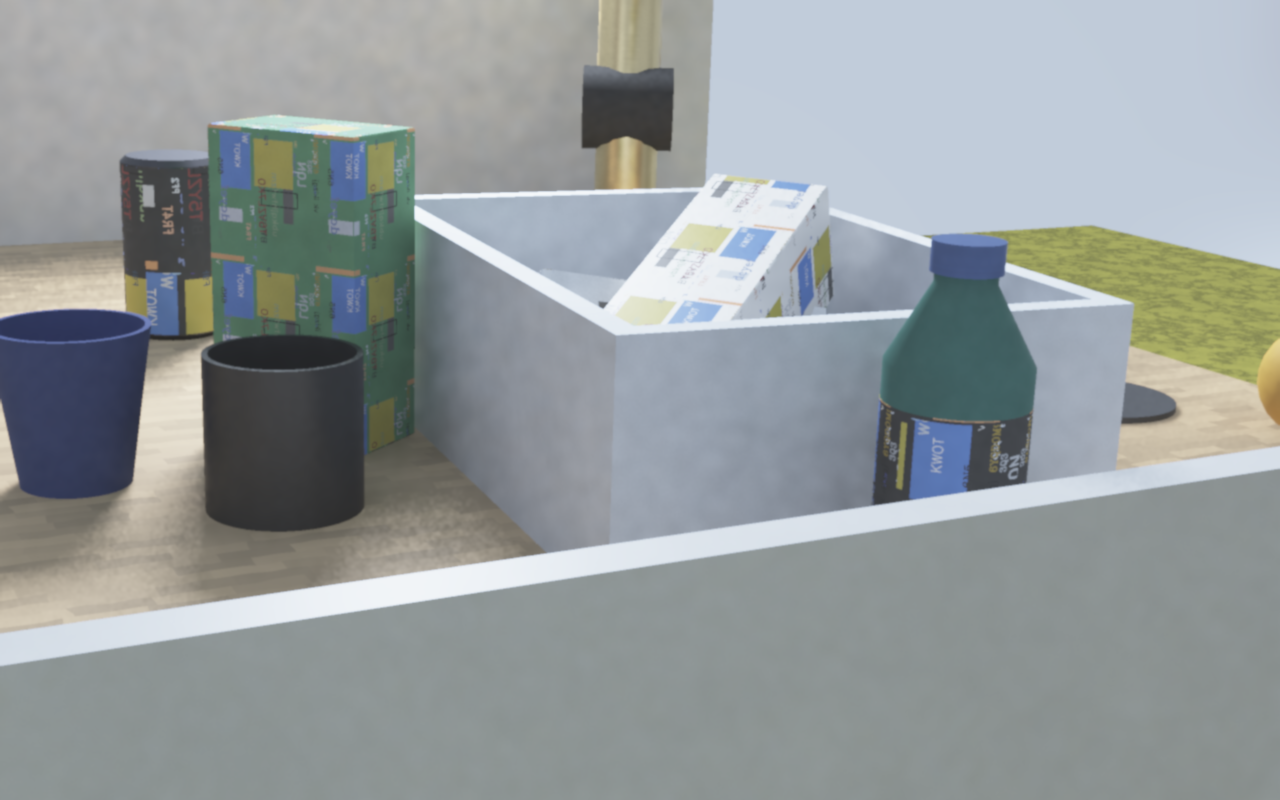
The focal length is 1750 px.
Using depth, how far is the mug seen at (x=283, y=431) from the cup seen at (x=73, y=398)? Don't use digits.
Four inches
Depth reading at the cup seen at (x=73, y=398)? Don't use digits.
Thirty-three inches
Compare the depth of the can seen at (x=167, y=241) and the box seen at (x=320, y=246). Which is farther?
The can
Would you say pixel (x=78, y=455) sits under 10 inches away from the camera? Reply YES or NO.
NO
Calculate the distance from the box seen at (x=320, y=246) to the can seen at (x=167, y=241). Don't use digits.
Eleven inches
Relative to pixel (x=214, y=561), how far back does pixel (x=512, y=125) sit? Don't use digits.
Thirty-six inches
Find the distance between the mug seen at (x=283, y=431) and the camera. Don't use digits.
Thirty-two inches
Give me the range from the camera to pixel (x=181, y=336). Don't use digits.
Forty-seven inches
